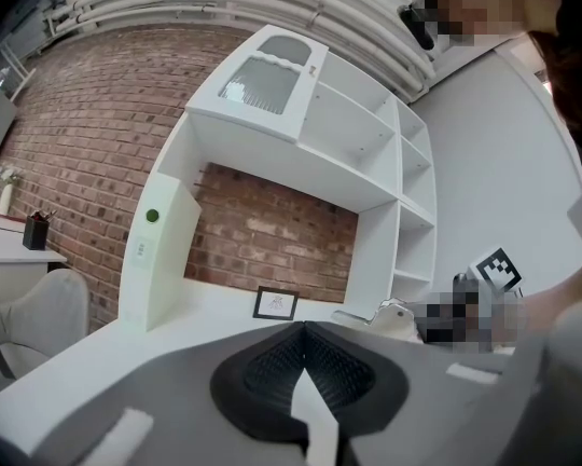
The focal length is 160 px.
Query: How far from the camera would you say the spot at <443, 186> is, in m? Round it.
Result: 0.86 meters
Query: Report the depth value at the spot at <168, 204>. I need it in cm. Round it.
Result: 28 centimeters
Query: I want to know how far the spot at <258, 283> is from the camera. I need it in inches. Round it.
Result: 25 inches
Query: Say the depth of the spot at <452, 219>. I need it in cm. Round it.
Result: 76 centimeters
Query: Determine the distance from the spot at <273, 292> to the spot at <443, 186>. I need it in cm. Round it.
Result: 130 centimeters
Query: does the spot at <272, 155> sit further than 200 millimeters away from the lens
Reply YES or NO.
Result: YES
